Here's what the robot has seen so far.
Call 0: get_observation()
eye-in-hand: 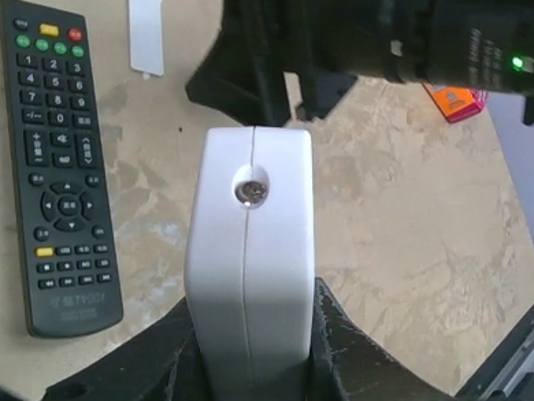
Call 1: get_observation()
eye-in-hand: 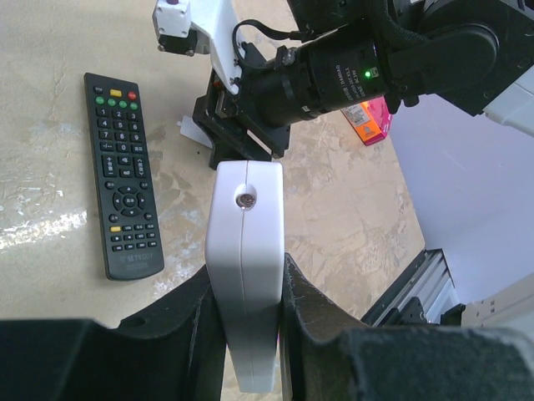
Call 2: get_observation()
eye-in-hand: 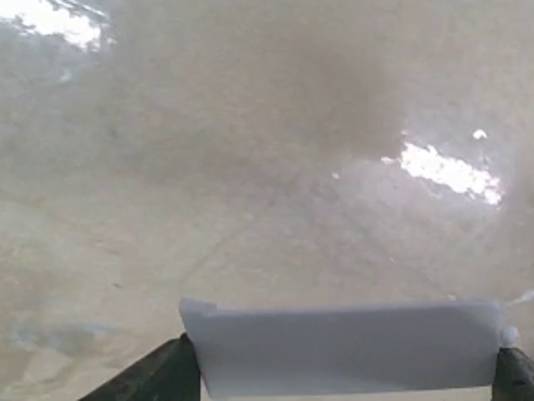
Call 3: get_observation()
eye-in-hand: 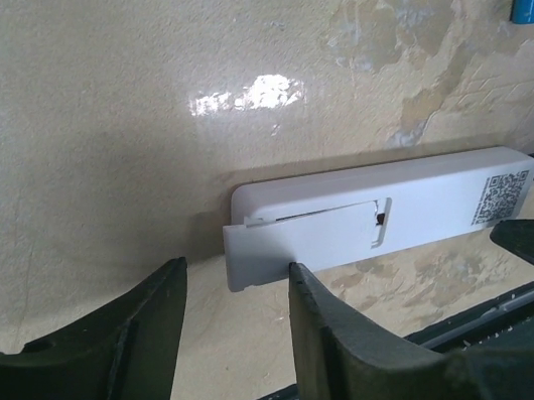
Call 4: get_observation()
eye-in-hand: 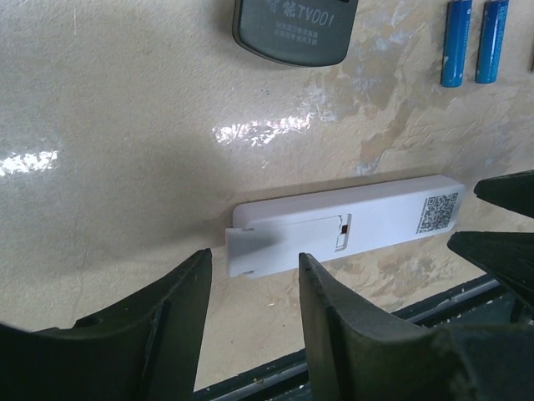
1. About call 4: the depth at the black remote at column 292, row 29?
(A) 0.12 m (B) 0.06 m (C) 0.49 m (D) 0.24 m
A
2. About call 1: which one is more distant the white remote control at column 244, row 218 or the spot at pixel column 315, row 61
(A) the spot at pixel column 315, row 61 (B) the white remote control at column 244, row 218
A
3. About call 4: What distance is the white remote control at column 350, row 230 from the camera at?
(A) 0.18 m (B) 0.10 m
A
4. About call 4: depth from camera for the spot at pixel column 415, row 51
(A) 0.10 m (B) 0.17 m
B
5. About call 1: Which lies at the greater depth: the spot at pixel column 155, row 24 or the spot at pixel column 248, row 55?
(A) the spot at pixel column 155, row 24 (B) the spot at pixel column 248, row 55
B
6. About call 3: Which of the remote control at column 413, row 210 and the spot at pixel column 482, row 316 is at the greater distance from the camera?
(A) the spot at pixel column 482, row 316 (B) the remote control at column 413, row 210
A
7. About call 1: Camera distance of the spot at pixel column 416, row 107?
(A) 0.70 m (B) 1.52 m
A
